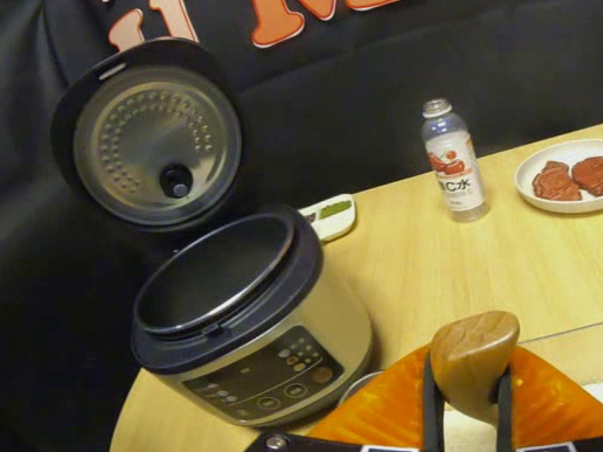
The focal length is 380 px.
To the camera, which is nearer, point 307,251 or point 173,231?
point 307,251

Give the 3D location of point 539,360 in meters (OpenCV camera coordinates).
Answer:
(0.079, 0.060, 0.109)

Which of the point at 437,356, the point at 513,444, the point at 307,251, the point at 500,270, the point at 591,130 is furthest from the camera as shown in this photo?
the point at 591,130

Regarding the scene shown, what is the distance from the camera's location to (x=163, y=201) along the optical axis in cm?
43.9

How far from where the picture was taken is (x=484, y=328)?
0.11 metres

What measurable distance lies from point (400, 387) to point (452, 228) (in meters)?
0.43

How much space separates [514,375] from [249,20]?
76.8 centimetres

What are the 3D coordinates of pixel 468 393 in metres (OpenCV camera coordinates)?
(0.049, 0.066, 0.108)

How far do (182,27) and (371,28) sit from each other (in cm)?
42.7

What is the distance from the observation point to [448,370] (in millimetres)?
107

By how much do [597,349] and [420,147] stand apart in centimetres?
57.9

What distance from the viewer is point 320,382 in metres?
0.29

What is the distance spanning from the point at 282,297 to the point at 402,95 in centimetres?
54.1

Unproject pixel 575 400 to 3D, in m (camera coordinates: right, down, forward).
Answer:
(0.073, 0.065, 0.081)

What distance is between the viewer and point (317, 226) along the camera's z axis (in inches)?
28.03

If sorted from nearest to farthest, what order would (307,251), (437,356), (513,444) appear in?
(513,444), (437,356), (307,251)

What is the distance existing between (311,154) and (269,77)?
0.671 ft

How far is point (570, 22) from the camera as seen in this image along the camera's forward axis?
17.73 inches

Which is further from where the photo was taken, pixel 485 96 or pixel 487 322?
pixel 485 96

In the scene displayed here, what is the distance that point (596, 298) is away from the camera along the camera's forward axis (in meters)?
0.26

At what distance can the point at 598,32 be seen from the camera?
43.7cm

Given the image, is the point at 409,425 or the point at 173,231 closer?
the point at 409,425

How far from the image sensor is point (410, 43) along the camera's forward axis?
0.58 m
